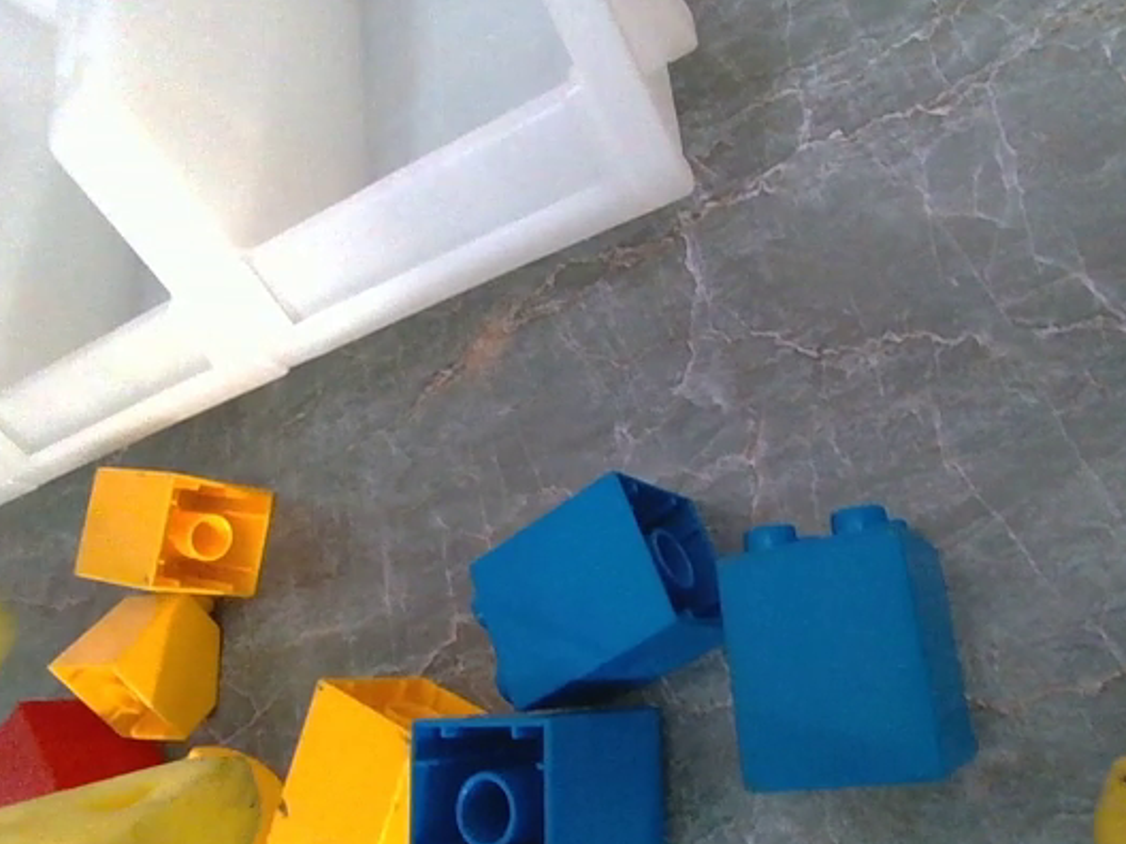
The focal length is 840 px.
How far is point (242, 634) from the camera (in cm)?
24.5
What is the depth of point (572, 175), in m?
0.17
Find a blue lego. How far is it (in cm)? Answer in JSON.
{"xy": [536, 810], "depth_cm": 14.5}
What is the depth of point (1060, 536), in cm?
14.7
